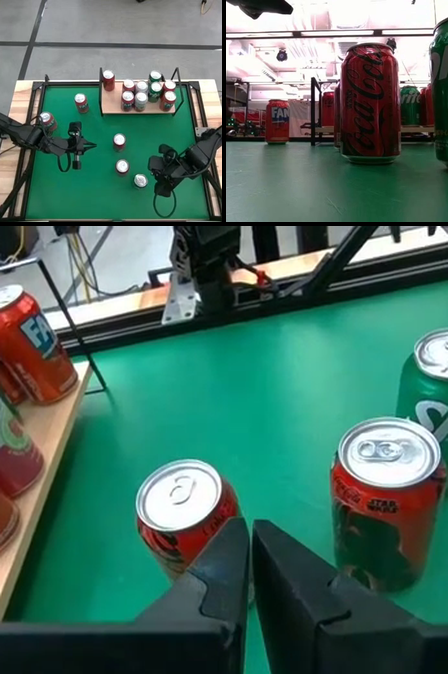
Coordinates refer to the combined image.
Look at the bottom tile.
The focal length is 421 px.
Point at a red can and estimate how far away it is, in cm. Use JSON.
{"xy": [184, 513], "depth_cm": 24.3}
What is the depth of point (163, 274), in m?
1.95
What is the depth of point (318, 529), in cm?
35.4
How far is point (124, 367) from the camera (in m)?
0.61
